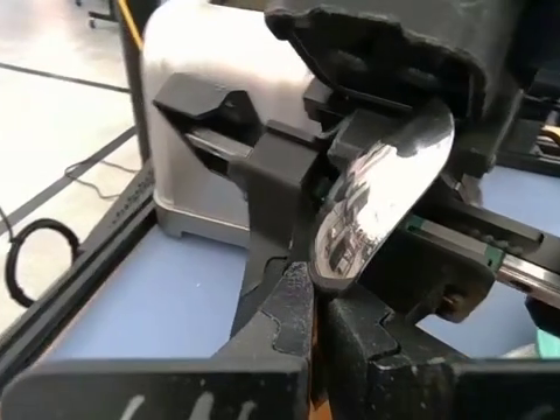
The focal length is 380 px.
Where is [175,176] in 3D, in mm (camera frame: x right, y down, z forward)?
(-84, -27, 306)

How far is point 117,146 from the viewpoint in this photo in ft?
6.880

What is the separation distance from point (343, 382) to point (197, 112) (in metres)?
0.111

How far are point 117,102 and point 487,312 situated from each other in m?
2.690

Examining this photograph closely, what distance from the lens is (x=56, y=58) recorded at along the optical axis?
3.062 metres

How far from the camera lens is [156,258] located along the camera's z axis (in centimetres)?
32.1

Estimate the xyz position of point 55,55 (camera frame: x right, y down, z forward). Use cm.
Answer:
(-185.6, -127.8, 313.0)

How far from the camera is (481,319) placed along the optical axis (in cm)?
29.3

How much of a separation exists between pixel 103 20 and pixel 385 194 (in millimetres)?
4545

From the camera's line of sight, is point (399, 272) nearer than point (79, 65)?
Yes

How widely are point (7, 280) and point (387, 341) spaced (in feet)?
4.175

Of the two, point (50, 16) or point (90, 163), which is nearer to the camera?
point (90, 163)

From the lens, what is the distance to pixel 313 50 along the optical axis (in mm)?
102

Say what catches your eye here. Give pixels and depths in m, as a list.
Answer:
- silver spoon (377, 200): 0.088 m

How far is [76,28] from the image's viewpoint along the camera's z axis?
3740 millimetres

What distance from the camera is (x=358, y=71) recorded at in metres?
0.103

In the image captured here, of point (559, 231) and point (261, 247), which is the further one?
point (559, 231)

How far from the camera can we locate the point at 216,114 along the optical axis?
15.1 centimetres
